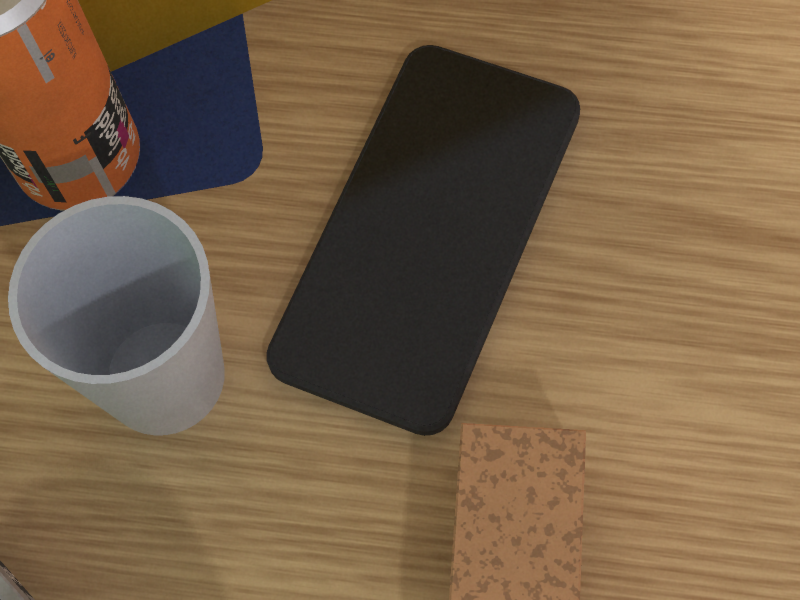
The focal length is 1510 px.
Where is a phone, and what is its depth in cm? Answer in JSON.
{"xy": [424, 240], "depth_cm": 58.8}
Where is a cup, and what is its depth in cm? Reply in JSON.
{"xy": [122, 312], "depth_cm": 57.1}
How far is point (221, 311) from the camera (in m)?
0.591
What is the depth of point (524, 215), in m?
0.589
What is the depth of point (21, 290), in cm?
50.5
